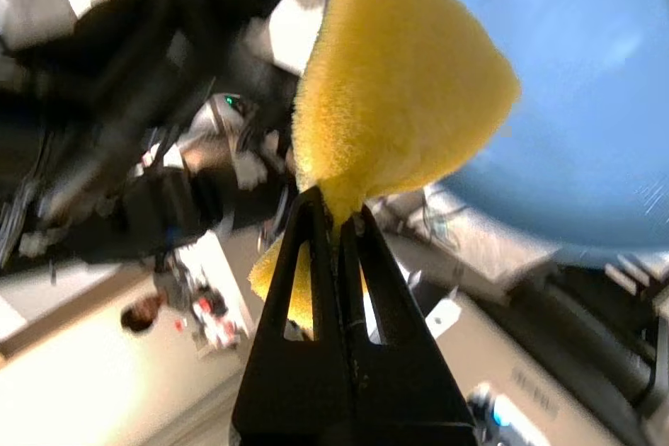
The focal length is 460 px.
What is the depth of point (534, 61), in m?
0.199
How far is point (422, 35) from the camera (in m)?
0.115
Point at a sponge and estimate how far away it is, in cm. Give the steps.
Location: (409, 90)
Edge pixels: (321, 31), (451, 172)
Size in the image = sqrt((451 - 321)^2 + (172 - 31)^2) = 192 px
Real size: about 5.2 cm
Depth = focal length * real size / size in the image = 460 * 5.2 / 192 = 12.5 cm
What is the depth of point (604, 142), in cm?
19.1
